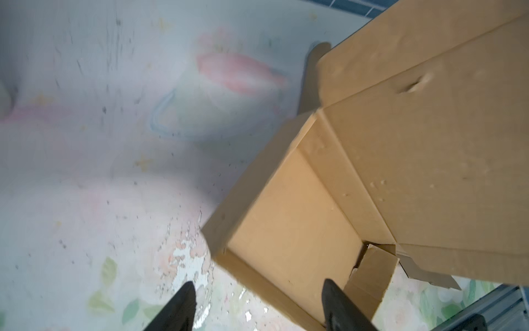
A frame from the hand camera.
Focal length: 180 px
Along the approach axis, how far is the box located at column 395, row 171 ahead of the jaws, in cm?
Looking down the gripper's axis, the fingertips are behind the box located at column 395, row 171 by 11.8 centimetres.
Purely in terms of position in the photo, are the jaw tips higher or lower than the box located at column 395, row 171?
The jaw tips are lower in the photo.
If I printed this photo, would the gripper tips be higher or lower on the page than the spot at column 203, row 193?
In the photo, the gripper tips appear lower than the spot at column 203, row 193.
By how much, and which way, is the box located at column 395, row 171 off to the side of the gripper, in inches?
The horizontal offset in the image from the tool tip to the box located at column 395, row 171 is 6.0 inches to the right.
